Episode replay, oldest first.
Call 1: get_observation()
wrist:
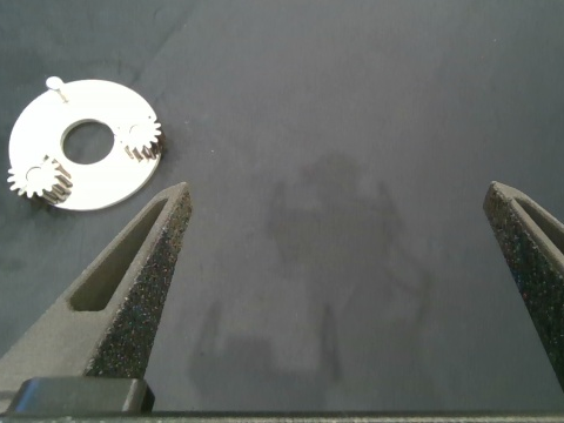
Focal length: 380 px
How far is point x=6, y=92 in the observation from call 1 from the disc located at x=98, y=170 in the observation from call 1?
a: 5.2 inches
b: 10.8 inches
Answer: a: 5.2 inches
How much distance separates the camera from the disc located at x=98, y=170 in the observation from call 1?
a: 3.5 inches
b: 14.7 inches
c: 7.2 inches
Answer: b: 14.7 inches
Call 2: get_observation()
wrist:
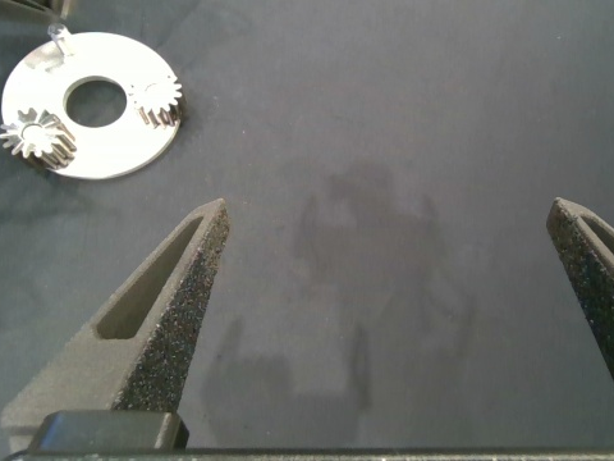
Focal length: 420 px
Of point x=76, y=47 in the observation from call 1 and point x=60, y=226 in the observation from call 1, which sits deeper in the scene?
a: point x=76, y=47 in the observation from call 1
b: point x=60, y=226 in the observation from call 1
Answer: a: point x=76, y=47 in the observation from call 1
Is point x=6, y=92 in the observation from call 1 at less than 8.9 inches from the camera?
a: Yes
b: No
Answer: b: No
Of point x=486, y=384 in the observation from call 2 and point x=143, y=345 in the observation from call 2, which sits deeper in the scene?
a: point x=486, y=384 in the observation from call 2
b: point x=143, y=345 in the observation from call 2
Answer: a: point x=486, y=384 in the observation from call 2
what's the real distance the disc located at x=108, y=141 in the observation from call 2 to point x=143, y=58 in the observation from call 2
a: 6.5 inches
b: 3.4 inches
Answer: b: 3.4 inches
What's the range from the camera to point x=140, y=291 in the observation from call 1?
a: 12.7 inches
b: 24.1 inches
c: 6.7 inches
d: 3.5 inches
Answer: d: 3.5 inches
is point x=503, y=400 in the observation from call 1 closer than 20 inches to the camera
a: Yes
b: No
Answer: a: Yes
